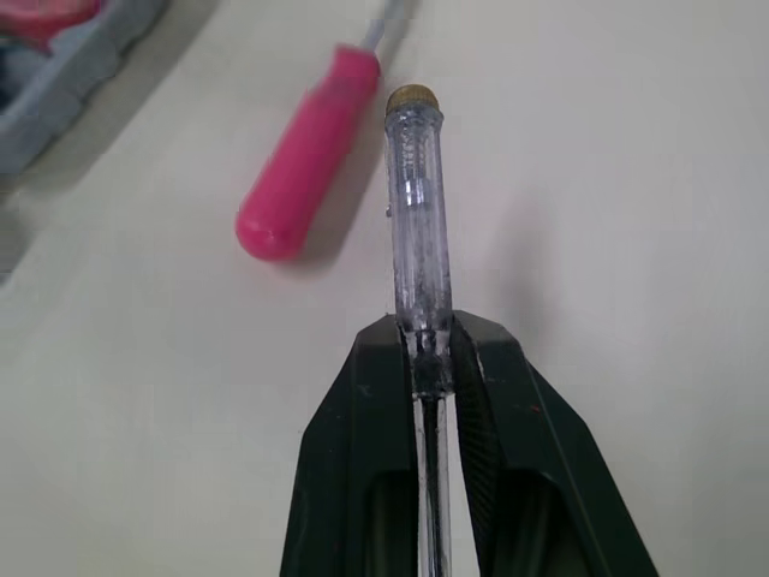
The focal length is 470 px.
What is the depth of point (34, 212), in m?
0.165
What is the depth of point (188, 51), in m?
0.188
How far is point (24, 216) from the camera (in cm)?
16.4
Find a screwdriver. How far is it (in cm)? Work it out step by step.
Location: (279, 209)
Edges: (296, 112), (353, 140)
Span in the image = √((353 − 296)² + (140 − 112)²) = 64 px
True span ≈ 2.2 cm
Distance from the camera = focal length × true span / span in the image = 470 × 2.2 / 64 = 16.2 cm
